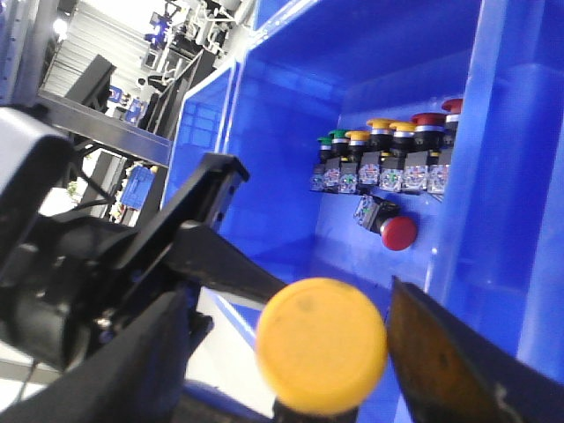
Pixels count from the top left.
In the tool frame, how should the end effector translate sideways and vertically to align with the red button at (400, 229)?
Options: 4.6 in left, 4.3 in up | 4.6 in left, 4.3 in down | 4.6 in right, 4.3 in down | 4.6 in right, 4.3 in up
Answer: 4.6 in right, 4.3 in down
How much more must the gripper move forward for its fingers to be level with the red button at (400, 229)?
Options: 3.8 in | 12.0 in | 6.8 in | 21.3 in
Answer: 12.0 in
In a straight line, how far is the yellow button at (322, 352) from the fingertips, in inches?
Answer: 0.4 in
